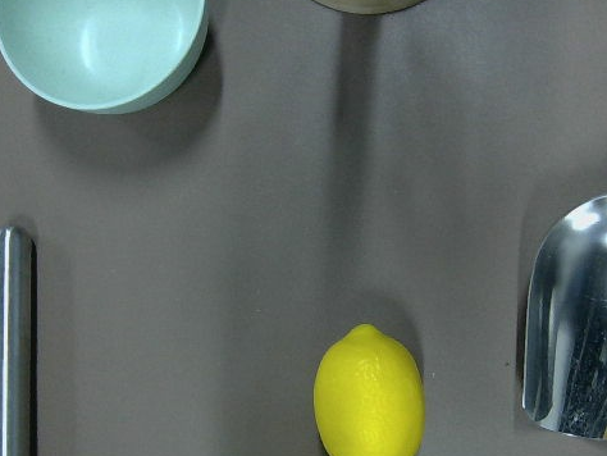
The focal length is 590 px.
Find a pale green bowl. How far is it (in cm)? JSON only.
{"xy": [96, 51], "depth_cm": 40.5}
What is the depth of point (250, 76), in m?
0.398
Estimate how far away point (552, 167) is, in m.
0.371
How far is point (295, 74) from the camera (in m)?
0.394
